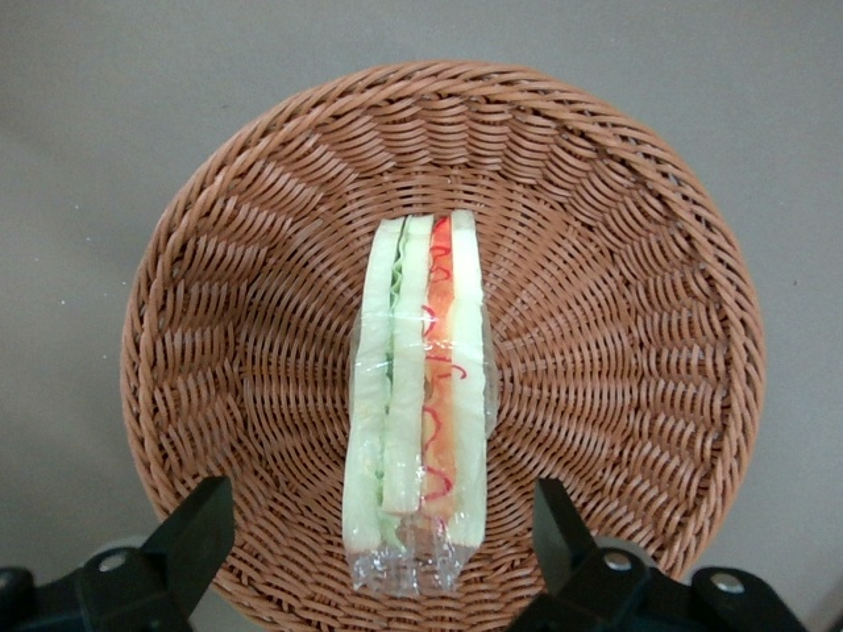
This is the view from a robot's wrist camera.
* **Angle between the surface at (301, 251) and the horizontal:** 5°
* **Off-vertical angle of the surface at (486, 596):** 33°
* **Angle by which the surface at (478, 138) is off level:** 62°
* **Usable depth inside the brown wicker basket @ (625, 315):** 0.045 metres
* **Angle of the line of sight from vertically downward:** 9°
